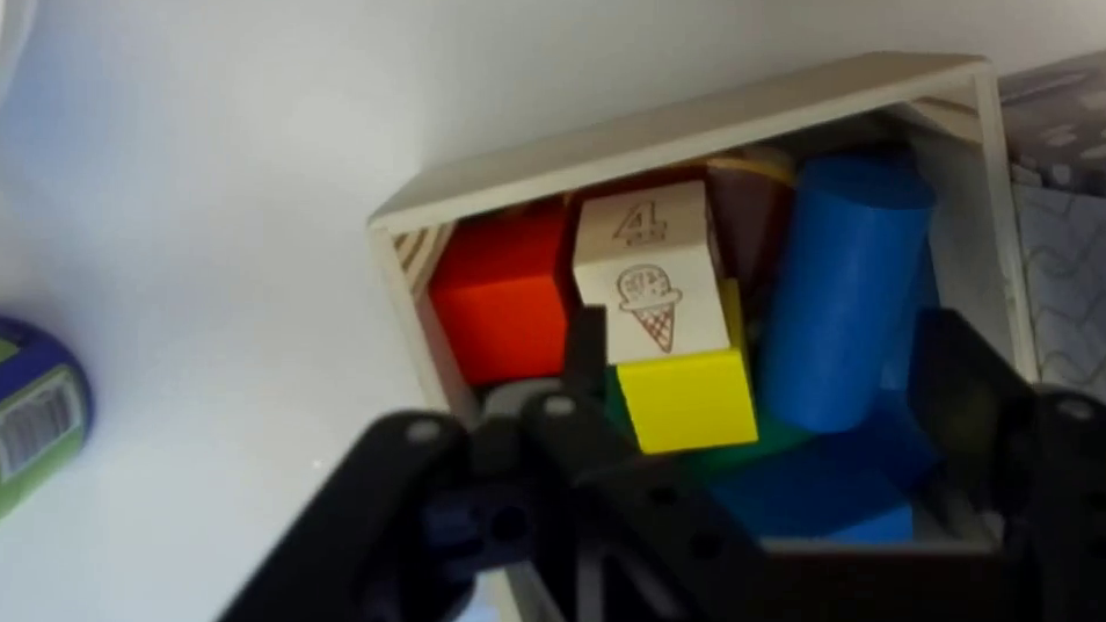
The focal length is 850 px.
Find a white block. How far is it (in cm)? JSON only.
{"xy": [646, 260], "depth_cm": 18.1}
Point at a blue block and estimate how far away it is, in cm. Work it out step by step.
Pixel: (861, 208)
Edges: (811, 431), (873, 161)
Size in pixels = √((873 - 811)² + (431 - 161)²) = 277 px
Real size ≈ 6.5 cm
Distance from the camera = focal length × real size / size in pixels = 850 × 6.5 / 277 = 19.9 cm
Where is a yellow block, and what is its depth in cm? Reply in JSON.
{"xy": [686, 393], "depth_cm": 19.5}
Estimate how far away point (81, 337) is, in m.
0.241
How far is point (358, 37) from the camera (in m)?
0.223
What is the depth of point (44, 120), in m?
0.226
